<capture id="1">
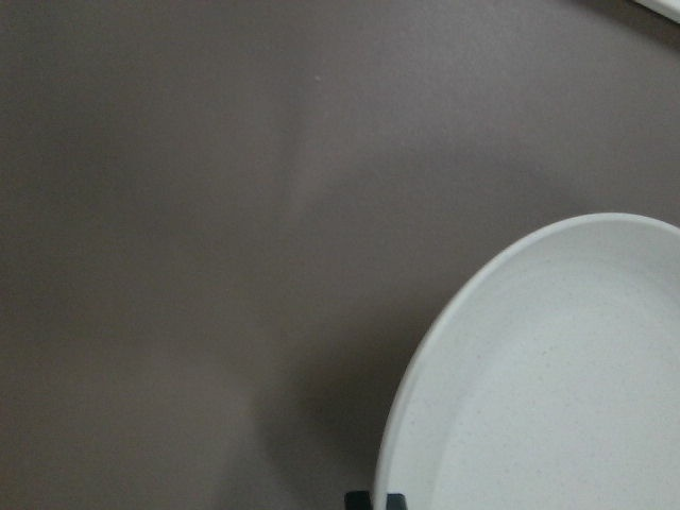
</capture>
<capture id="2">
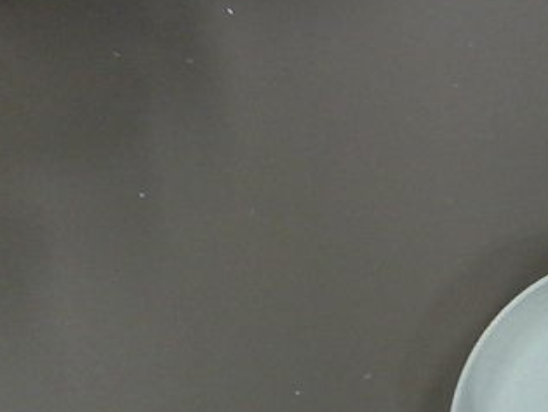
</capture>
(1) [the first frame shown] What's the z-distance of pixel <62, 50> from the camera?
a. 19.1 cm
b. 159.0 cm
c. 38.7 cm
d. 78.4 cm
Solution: a
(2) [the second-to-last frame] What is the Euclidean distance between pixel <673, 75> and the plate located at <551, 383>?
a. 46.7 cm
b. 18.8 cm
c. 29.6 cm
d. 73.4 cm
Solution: b
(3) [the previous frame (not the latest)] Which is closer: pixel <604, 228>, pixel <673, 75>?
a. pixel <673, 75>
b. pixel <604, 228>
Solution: b
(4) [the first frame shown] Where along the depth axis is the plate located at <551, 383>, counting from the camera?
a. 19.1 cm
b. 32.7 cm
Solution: a
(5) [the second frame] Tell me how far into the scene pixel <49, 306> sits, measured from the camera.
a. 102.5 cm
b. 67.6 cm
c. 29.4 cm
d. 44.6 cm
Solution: d
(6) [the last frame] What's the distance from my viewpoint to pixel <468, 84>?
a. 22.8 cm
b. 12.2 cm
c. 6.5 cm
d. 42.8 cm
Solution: d
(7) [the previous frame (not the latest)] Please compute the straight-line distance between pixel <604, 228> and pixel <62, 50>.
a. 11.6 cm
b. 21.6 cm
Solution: b
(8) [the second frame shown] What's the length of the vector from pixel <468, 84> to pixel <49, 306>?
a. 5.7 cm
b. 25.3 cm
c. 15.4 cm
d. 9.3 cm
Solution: b
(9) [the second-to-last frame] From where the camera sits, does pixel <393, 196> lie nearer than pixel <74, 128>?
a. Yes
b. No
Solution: b
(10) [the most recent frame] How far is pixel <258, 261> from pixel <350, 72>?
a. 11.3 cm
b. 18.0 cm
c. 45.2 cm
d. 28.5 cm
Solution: a
